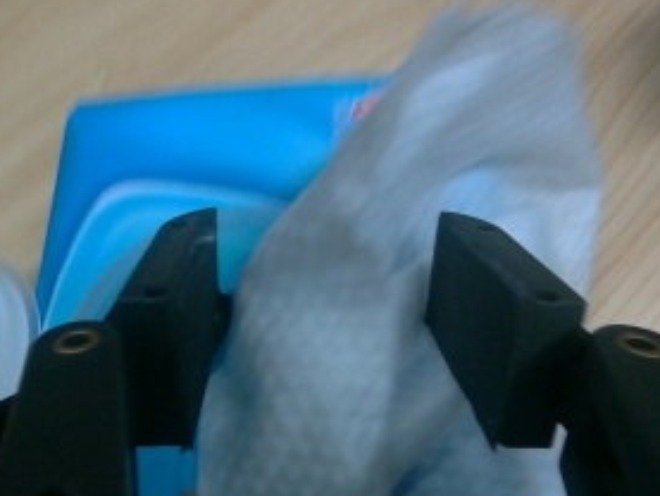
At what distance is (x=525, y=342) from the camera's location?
0.250ft

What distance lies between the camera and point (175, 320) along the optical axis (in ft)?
0.233

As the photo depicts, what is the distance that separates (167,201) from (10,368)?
0.051m

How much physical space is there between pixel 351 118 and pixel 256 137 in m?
0.026

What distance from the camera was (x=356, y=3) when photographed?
0.795 feet

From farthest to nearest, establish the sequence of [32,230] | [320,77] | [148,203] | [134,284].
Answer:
[320,77] > [32,230] > [148,203] > [134,284]

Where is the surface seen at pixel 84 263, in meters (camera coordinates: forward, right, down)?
(0.115, -0.057, 0.004)

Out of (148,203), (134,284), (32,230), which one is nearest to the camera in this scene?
(134,284)

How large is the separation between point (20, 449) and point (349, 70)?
20.6 centimetres

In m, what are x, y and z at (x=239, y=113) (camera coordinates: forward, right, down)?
(0.138, -0.025, -0.037)

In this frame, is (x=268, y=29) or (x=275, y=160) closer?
(x=275, y=160)

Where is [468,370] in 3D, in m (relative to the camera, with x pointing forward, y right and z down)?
(0.090, 0.023, 0.021)

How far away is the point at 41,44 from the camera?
240mm

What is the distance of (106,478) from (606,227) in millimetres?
191

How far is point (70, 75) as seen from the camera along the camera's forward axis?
23.1cm

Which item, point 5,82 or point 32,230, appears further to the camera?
point 5,82

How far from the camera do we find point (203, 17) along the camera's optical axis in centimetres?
24.3

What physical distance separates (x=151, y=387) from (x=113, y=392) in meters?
0.016

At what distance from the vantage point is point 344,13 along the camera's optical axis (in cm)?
24.0

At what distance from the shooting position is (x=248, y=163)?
130 mm

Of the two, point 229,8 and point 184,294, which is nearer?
point 184,294

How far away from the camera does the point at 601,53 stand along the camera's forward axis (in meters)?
0.226
